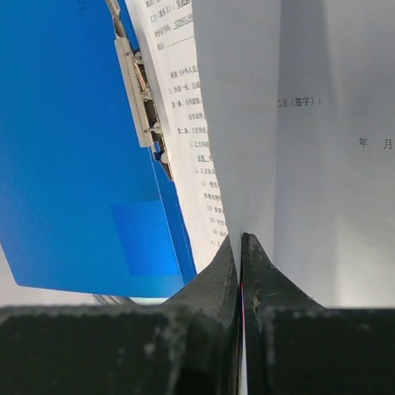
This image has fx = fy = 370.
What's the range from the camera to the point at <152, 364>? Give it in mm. 32mm.
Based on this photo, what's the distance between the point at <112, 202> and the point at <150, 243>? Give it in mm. 49mm.
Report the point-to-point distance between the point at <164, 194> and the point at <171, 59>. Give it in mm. 115mm.
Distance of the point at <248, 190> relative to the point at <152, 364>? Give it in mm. 120mm.
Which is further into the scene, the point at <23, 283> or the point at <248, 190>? The point at <23, 283>.
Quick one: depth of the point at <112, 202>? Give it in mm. 334mm.
